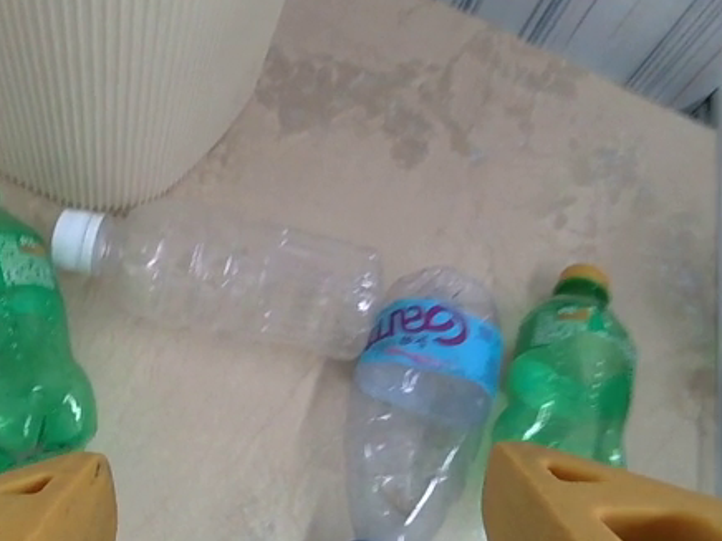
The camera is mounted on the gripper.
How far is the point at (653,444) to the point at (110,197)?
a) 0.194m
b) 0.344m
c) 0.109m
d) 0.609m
b
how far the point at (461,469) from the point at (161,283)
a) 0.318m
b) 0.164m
b
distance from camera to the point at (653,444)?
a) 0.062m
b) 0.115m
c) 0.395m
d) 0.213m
c
